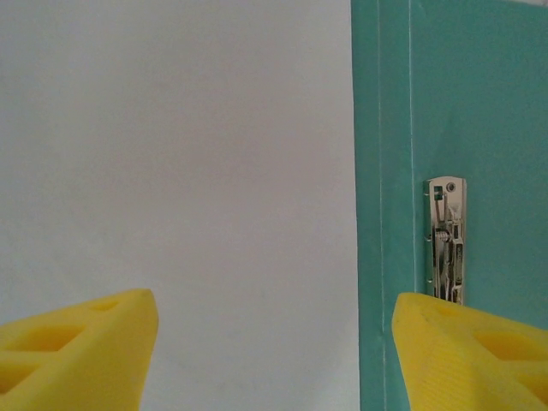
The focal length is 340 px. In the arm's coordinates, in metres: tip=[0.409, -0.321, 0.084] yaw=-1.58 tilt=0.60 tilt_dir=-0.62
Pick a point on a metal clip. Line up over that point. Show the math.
Metal clip: pixel (443, 192)
Going straight down, the gripper lands at: (226, 263)
Error right in the image ≈ 0.128 m
Error up in the image ≈ 0.034 m
Image right, in the arm's axes = (cos(yaw), sin(yaw)) = (cos(-1.58), sin(-1.58)) = (-0.009, -1.000)
Image up, in the arm's axes = (-sin(yaw), cos(yaw)) = (1.000, -0.009)
Move = error right * image right + error up * image up = 0.128 * (-0.009, -1.000) + 0.034 * (1.000, -0.009) = (0.033, -0.128) m
Target = tip + move = (0.409, -0.321) + (0.033, -0.128) = (0.442, -0.449) m
Length of the move = sqrt(0.033^2 + (-0.128)^2) = 0.132 m
Lined up before the move (within 0.02 m)? 0.132 >= 0.02, so no
